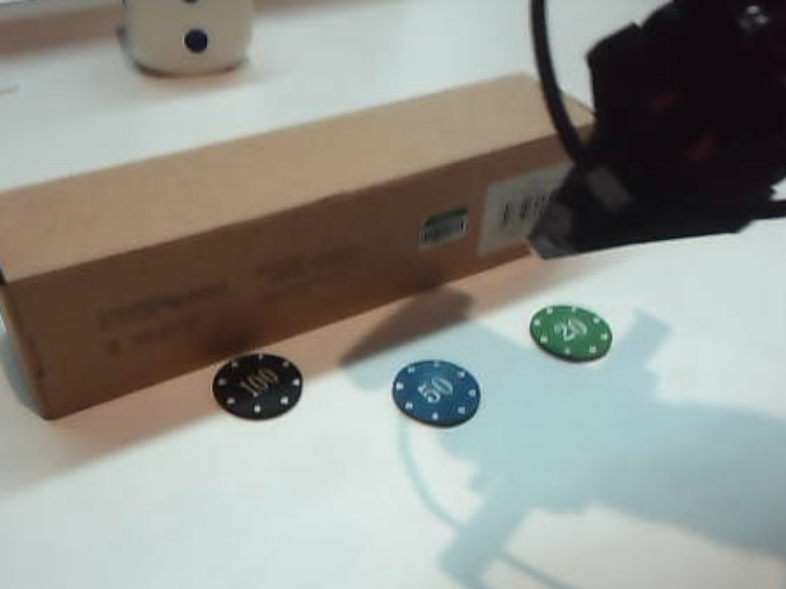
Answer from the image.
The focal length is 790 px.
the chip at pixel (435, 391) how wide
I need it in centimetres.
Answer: 3.7 centimetres or so.
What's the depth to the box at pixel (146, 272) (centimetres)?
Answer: Its depth is about 30.7 centimetres.
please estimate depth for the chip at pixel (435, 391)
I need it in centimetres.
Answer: 34.6 centimetres, roughly.
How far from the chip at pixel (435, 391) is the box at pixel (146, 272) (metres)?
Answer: That's roughly 0.130 metres.
